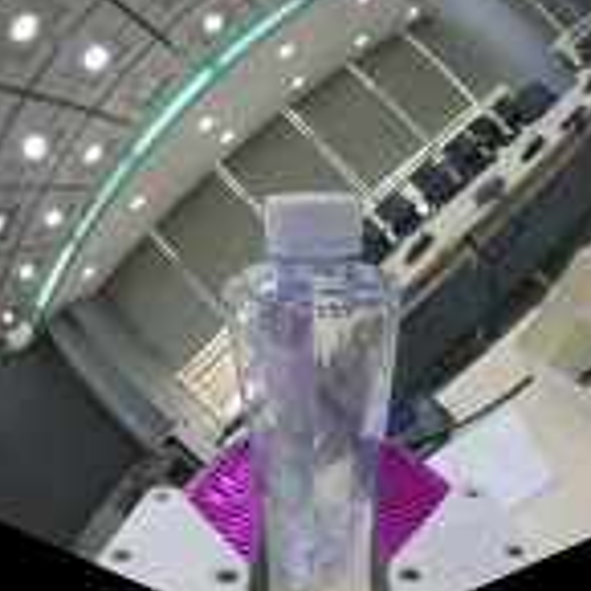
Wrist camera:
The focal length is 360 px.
<question>At which pixel can you see the white sheet, and how far away, in metres?</question>
<answer>(x=503, y=458), 0.42 metres</answer>
